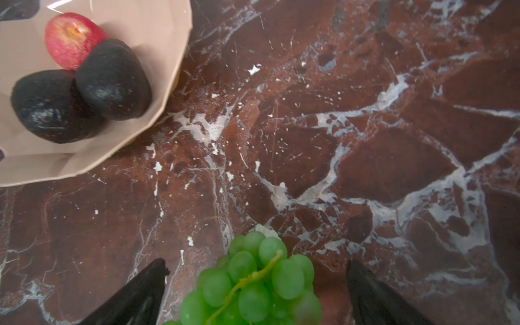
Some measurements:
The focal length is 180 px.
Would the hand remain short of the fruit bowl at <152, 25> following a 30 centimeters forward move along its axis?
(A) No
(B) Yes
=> A
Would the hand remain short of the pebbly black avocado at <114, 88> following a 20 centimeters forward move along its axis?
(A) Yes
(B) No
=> B
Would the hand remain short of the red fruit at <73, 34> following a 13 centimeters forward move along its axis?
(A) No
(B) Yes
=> B
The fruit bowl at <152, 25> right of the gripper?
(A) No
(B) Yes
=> A
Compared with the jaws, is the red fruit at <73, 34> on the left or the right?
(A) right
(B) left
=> B
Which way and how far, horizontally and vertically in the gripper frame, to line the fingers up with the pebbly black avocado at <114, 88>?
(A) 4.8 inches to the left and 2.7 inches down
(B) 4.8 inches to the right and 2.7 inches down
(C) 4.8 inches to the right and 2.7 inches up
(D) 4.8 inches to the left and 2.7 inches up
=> D
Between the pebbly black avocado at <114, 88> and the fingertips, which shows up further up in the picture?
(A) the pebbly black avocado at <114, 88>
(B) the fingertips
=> A
